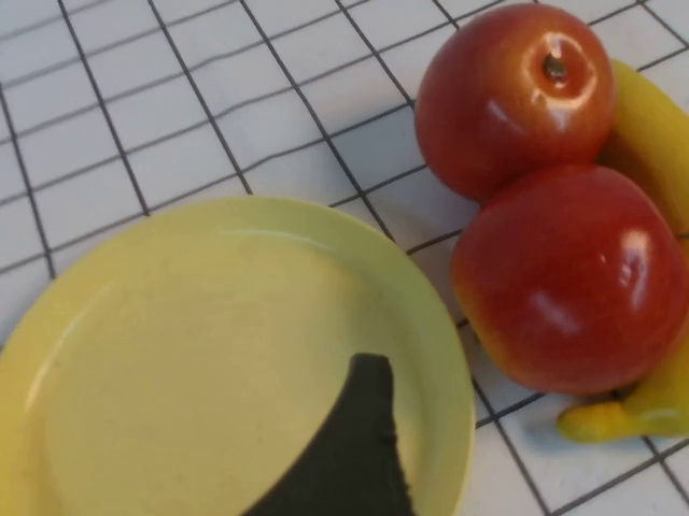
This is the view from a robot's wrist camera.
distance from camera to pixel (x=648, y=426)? Approx. 23.3 centimetres
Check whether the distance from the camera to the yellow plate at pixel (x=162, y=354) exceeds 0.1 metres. Yes
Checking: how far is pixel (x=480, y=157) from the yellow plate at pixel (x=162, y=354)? Approx. 15.6 centimetres
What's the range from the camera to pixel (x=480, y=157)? Approx. 24.6 centimetres
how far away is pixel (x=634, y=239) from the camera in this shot Approx. 20.2 centimetres
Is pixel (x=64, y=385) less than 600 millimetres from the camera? Yes
